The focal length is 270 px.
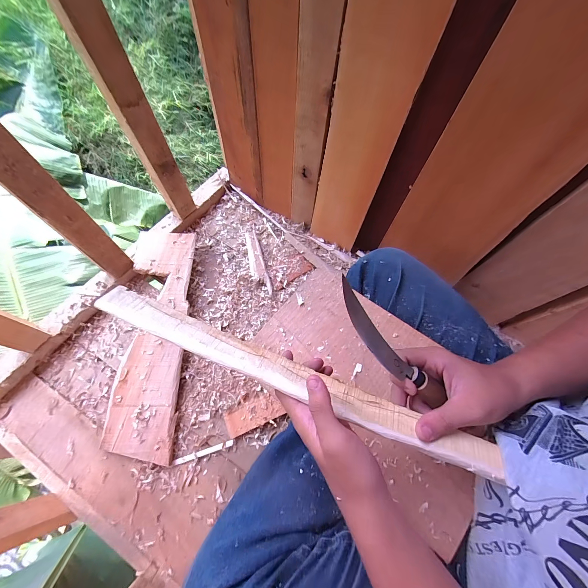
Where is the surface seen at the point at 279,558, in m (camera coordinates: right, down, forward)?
(-0.014, 0.248, 0.252)

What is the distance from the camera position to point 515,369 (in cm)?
26.4

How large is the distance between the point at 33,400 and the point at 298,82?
2.396 feet

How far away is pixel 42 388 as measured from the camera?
51.4 centimetres

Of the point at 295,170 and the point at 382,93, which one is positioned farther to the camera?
the point at 295,170

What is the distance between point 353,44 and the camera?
32.1 centimetres

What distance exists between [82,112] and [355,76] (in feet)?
7.852

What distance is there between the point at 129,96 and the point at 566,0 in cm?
54.7

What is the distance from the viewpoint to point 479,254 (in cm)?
46.9

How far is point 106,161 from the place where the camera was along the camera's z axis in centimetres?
216.7

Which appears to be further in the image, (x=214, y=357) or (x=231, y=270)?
(x=231, y=270)

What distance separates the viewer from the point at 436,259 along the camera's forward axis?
0.499 m

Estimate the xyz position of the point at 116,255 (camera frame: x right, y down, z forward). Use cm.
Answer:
(-36.2, -7.8, 54.7)

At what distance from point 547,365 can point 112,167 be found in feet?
9.299

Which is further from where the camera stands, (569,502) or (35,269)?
(35,269)

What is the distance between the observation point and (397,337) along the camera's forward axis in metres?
0.384

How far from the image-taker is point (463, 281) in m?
0.547

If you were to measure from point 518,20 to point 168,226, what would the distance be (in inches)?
26.07

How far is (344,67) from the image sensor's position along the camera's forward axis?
359mm

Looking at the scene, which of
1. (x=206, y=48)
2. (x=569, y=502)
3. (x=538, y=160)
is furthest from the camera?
(x=206, y=48)

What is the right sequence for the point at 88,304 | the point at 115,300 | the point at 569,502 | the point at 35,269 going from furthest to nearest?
the point at 35,269 > the point at 88,304 > the point at 115,300 > the point at 569,502

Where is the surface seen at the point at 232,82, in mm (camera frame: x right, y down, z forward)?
(-109, -374, 473)
